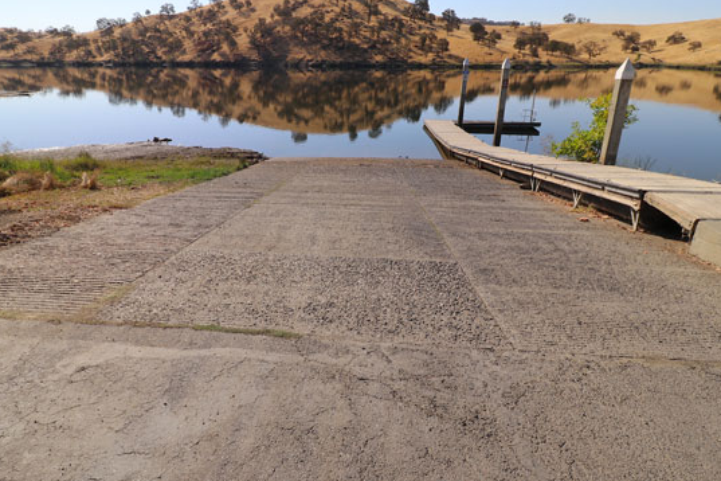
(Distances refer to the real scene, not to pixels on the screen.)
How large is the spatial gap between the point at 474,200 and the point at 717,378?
23.3 ft

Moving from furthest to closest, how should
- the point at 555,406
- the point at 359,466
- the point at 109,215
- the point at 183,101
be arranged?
1. the point at 183,101
2. the point at 109,215
3. the point at 555,406
4. the point at 359,466

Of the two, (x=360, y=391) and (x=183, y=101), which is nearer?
(x=360, y=391)

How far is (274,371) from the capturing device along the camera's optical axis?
3.72 meters

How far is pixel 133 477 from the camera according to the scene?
268 cm

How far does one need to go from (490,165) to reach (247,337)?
46.1 ft

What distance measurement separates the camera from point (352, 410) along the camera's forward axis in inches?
131

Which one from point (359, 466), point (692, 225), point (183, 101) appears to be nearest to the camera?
point (359, 466)

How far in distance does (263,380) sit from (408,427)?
3.97 ft

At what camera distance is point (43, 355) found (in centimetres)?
377

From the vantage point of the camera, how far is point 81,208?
902 centimetres

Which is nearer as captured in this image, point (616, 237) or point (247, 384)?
point (247, 384)

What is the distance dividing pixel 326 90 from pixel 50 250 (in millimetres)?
58477

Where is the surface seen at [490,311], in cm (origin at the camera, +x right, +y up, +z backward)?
(139, -76, -494)

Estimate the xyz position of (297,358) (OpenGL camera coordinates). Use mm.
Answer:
(-571, -1037, -3930)

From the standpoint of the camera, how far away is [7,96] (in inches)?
2300

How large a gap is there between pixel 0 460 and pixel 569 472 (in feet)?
11.9

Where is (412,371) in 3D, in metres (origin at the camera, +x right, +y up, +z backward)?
(0.43, -1.10, -3.82)

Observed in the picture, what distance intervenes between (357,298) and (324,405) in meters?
1.87

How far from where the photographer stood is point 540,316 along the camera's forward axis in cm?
484

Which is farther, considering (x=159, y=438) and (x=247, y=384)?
(x=247, y=384)

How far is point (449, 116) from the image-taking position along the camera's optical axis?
40.5 meters

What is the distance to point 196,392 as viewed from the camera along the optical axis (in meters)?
3.43
